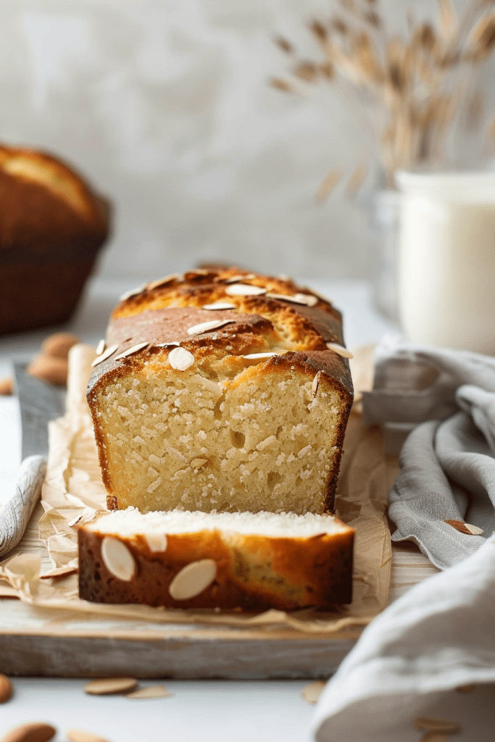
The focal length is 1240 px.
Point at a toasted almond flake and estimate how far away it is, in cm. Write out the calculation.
Position in the image: (110, 685)
Opposite edges: (84, 688), (136, 682)
Span in pixels = √((136 − 84)² + (688 − 682)²) = 52 px
Actual span ≈ 2.0 cm
Distance = focal length × actual span / span in pixels = 1240 × 2.0 / 52 = 47.7 cm
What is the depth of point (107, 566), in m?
0.48
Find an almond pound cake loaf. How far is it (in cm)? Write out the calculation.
Position in the image: (216, 559)
Opposite edges: (80, 556), (351, 561)
Span in pixels = √((351 − 80)² + (561 − 556)²) = 271 px
Actual span ≈ 10.6 cm
Distance = focal length × actual span / span in pixels = 1240 × 10.6 / 271 = 48.5 cm
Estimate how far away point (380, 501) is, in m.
0.58
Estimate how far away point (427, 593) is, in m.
0.45
